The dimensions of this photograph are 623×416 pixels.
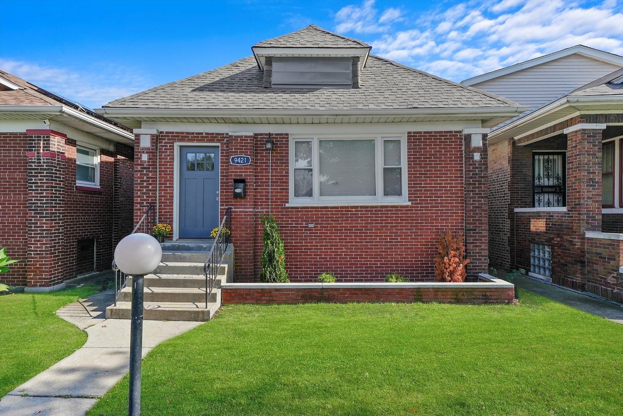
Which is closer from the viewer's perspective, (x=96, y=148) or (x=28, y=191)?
(x=28, y=191)

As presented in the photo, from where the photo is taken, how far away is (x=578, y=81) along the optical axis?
1153 centimetres

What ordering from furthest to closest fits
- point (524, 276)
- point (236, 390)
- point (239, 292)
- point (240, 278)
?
point (524, 276), point (240, 278), point (239, 292), point (236, 390)

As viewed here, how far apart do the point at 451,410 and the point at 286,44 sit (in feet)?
25.5

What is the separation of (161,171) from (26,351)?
4058 mm

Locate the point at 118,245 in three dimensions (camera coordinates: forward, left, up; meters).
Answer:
(2.19, 1.20, -0.23)

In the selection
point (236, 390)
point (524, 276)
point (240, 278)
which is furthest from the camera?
point (524, 276)

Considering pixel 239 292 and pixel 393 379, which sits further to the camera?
pixel 239 292

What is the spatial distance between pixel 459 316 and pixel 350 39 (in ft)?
22.5

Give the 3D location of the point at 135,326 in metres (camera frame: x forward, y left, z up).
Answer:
(2.31, 1.16, -0.78)

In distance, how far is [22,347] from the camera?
428 centimetres

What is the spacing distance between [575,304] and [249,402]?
611 cm

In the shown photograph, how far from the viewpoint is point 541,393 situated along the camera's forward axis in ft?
10.4

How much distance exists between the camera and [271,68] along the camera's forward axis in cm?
837

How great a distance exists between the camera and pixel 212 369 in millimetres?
3627

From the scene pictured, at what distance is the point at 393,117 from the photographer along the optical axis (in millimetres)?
7094

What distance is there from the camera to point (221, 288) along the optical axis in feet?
20.3

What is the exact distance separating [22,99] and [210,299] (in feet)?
18.9

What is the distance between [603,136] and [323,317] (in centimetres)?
890

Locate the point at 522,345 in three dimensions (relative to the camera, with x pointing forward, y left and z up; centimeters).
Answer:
(425, -256, -167)

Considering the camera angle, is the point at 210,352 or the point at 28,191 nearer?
the point at 210,352

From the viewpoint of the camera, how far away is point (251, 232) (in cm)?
733

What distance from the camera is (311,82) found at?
27.2 feet
